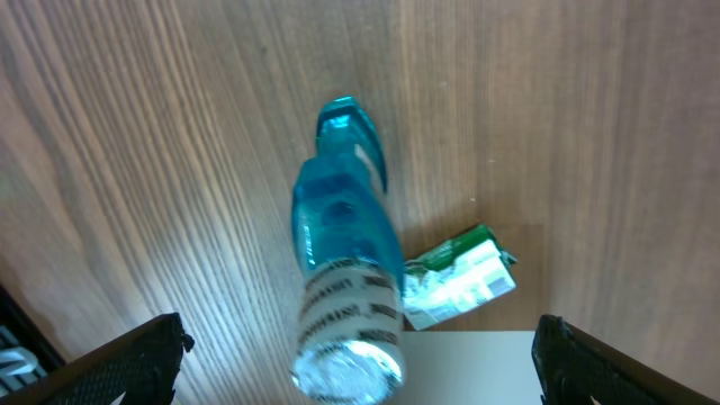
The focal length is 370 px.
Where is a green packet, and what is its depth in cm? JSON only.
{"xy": [458, 276], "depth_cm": 26.2}
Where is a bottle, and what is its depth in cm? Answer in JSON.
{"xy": [349, 366], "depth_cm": 9.6}
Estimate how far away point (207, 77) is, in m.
0.229
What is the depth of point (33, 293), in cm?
31.5
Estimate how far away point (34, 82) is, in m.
0.231
